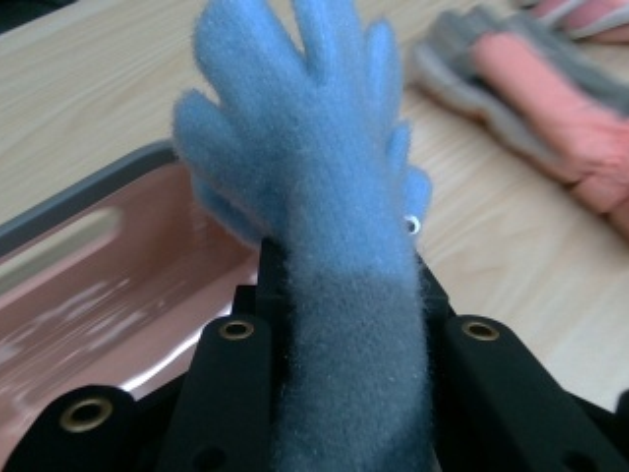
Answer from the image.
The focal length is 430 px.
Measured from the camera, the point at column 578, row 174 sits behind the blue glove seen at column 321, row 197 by 177 millimeters.
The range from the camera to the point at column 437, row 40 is 310 millimeters.
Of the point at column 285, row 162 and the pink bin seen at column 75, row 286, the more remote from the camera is the pink bin seen at column 75, row 286.
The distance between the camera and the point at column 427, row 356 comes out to 78 millimeters.
